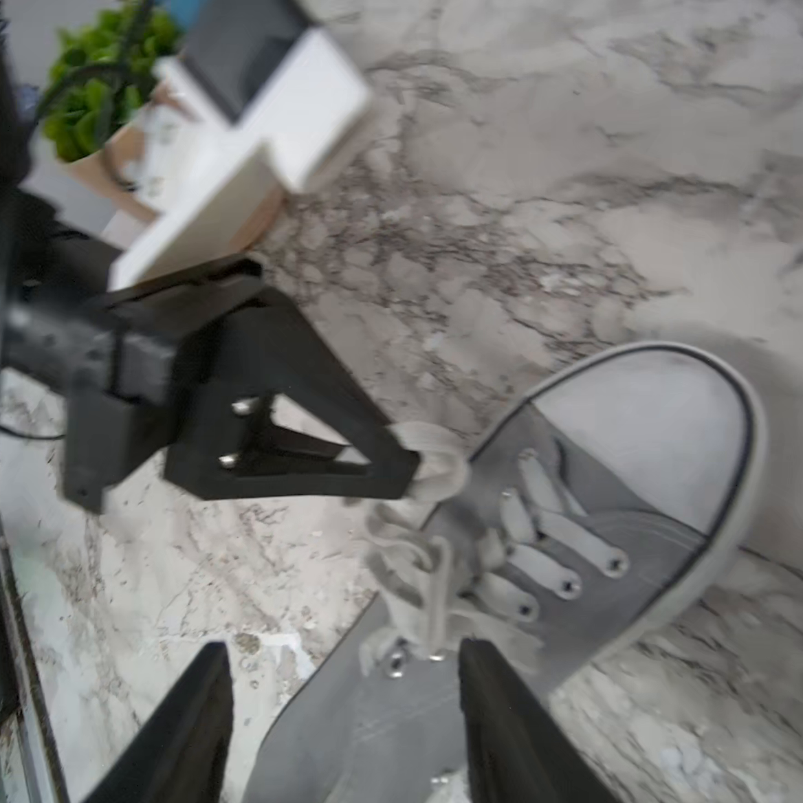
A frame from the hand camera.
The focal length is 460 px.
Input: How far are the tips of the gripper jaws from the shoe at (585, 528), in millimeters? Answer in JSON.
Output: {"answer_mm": 107}
